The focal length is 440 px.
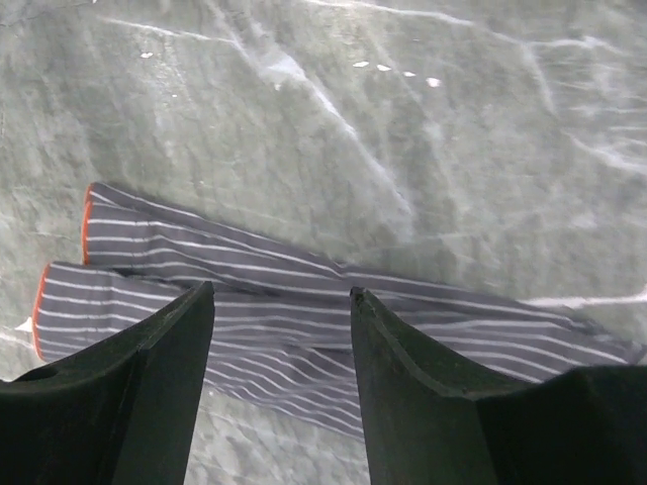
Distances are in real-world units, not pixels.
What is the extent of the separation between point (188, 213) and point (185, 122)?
0.040 m

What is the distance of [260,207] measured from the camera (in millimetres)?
198

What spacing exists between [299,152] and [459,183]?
6.9 cm

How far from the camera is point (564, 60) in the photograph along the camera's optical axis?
0.174m

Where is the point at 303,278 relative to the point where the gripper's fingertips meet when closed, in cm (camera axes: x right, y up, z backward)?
(0.6, 0.2, -5.2)

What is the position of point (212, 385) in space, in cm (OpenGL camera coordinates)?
(-5.6, -7.2, -21.8)

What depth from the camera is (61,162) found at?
196 millimetres

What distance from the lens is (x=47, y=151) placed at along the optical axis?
0.639ft

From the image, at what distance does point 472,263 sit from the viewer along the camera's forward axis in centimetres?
20.0

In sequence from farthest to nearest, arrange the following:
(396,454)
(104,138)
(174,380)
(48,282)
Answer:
(104,138) > (48,282) > (174,380) > (396,454)

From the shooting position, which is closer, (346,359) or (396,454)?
(396,454)

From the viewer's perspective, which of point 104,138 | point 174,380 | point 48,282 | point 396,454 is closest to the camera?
point 396,454

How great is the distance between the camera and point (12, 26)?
17.9 cm

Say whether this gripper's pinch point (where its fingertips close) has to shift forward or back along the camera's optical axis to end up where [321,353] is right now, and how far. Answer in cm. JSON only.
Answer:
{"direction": "forward", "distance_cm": 6.0}

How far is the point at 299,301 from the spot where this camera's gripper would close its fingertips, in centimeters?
5.4

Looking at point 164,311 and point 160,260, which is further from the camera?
point 160,260

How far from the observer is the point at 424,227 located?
0.645 ft

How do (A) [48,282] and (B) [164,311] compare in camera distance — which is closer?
(B) [164,311]

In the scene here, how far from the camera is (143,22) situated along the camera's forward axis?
176 mm

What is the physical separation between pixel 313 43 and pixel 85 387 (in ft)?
0.511

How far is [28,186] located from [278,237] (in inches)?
4.85

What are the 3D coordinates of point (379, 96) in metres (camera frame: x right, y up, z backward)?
(0.023, 0.060, -0.181)

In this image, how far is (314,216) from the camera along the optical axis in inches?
7.78

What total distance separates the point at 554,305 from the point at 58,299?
0.701 feet

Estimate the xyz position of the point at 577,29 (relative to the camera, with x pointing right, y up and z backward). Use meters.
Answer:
(0.096, 0.080, -0.170)

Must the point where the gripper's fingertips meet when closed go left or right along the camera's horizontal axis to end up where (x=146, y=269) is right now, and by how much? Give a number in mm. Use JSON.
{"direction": "left", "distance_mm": 62}

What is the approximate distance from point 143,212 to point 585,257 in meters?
0.193
